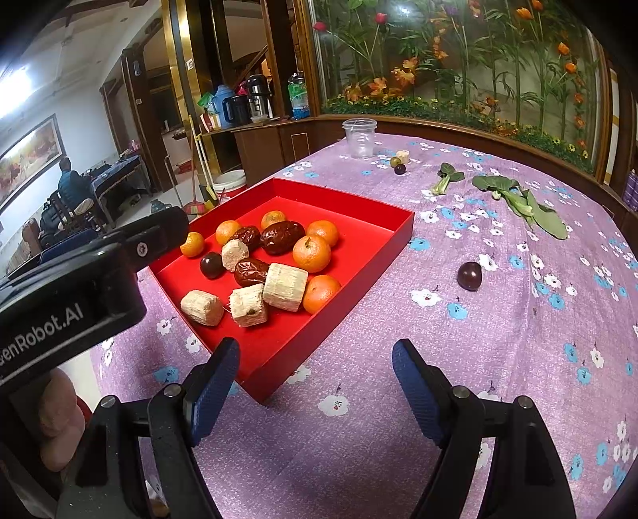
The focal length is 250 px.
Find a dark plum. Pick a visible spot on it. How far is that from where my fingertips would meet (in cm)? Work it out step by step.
Where the fingertips would meet: pixel (317, 343), depth ≈ 12.9 cm
Dark plum: pixel (211, 264), depth ≈ 24.4 cm
Ahead = object depth − fingertip depth = 24.4 − 12.9 = 11.5 cm
Right of the fingertips ≈ -11.1 cm
Down from the fingertips ≈ -4.8 cm
Total distance = √(ahead² + right² + down²) = √(11.5² + (-11.1)² + (-4.8)²) = 16.7 cm
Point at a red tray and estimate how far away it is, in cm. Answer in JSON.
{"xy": [402, 230], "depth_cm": 23.3}
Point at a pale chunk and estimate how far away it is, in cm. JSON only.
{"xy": [403, 155], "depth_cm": 44.8}
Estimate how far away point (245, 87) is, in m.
1.445
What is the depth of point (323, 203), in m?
0.329
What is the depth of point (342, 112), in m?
1.243
